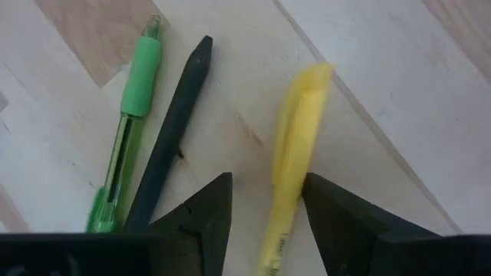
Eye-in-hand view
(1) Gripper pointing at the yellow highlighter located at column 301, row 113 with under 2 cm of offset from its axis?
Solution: No
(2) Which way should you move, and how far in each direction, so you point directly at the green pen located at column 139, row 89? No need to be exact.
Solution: For the TCP to aim directly at the green pen located at column 139, row 89, the required in-plane correction is 6 cm to the left and 4 cm up.
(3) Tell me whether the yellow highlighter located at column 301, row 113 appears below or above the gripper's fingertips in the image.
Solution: The yellow highlighter located at column 301, row 113 appears above the gripper's fingertips in the image.
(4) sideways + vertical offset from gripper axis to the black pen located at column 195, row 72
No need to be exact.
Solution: In the gripper frame, pointing the fingers straight at the black pen located at column 195, row 72 calls for a shift of 3 cm to the left and 5 cm up.
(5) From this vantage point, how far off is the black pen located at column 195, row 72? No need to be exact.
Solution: From the lens, the black pen located at column 195, row 72 is about 10 cm away.
